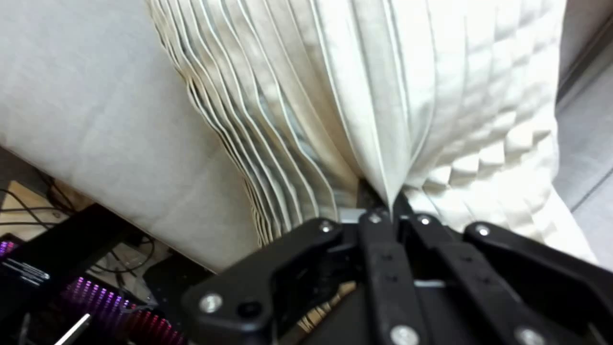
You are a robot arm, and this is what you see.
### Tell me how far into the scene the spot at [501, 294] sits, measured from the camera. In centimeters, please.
8.1 cm

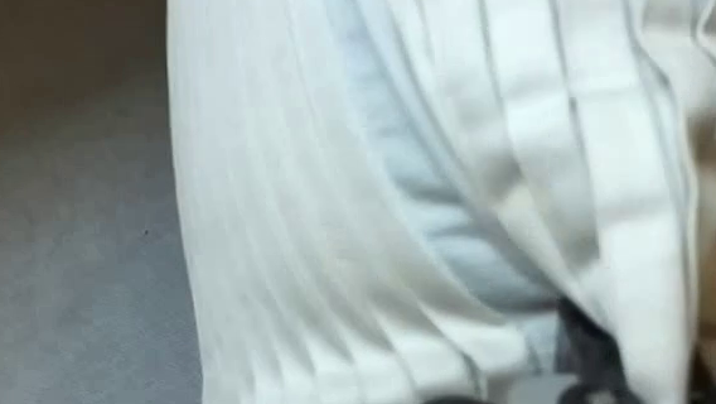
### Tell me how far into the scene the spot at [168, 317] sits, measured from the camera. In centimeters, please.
43.1 cm

